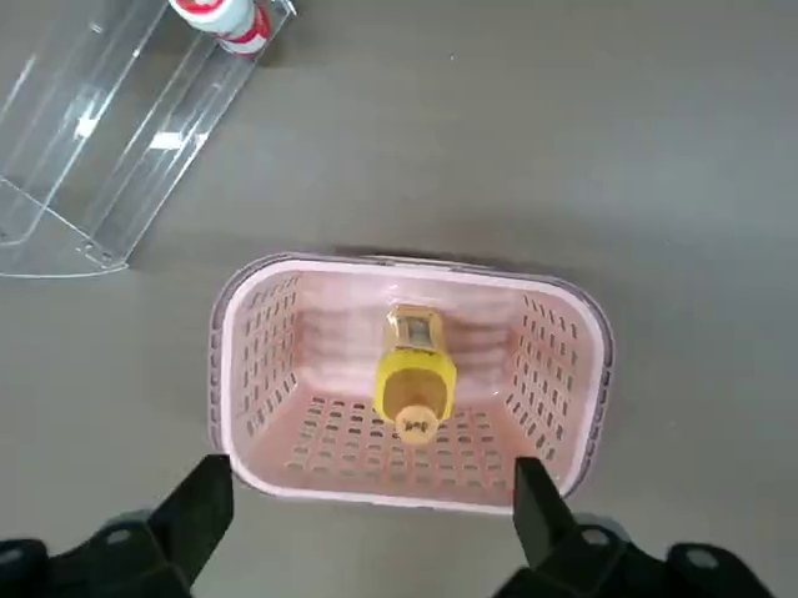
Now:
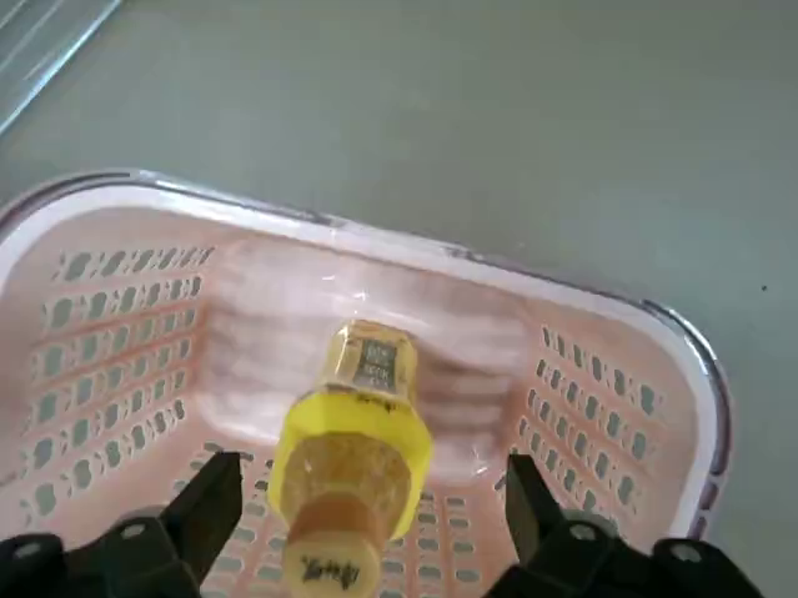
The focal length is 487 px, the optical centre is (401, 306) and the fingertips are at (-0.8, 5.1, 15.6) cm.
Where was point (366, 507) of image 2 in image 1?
[427, 398]
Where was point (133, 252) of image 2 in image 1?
[271, 288]
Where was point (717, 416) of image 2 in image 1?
[603, 336]
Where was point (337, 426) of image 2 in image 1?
[406, 365]
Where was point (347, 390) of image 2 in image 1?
[407, 347]
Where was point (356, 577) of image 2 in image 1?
[428, 426]
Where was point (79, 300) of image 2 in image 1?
[253, 318]
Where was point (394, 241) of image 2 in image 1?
[420, 270]
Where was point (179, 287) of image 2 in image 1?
[287, 301]
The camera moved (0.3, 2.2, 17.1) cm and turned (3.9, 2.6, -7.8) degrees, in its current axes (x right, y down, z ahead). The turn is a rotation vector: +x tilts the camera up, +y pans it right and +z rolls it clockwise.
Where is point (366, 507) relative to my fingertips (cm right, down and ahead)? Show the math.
Same point in image 1: (427, 398)
Lens distortion: small
With the camera's turn undone = (427, 398) rotated by (-3.9, -2.6, 7.8) degrees = (390, 434)
Disparity in y = 434 - 507 = -73 px
Pixels from centre = 434 - 306 = 128 px
Depth = (focal length × move down - pixels from centre × move ahead) / disparity = (487 × 2.2 - 128 × 17.1) / (-73) = (1071.4 - 2188.8) / (-73) = -1117.4 / (-73) = 15.3 cm
Right of the camera = (x - centre x) × depth / focal length = (366 - 401) × 15.3 / 487 = -1.1 cm
Down from the camera = (y - centre y) × depth / focal length = (507 - 306) × 15.3 / 487 = 6.3 cm
Offset = (right, down, depth) - fingertips = (-1.1, 6.3, 15.3) - (-0.8, 5.1, 15.6) = (-0.3, 1.2, -0.3) cm
Between the fingers? maybe
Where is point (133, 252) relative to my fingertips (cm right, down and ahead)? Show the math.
Same point in image 1: (271, 288)
Lens distortion: small
With the camera's turn undone = (271, 288) rotated by (-3.9, -2.6, 7.8) degrees = (249, 302)
Disparity in x = 249 - 133 = 116 px
Pixels from centre = 249 - 401 = -152 px
Depth = (focal length × move right - pixels from centre × move ahead) / disparity = (487 × 0.3 - (-152) × 17.1) / 116 = (146.1 - (-2599.2)) / 116 = 2745.3 / 116 = 23.7 cm
Right of the camera ≈ -13.2 cm
Down from the camera ≈ -2.7 cm
Offset = (right, down, depth) - fingertips = (-13.2, -2.7, 23.7) - (-0.8, 5.1, 15.6) = (-12.4, -7.8, 8.1) cm
Between the fingers? no
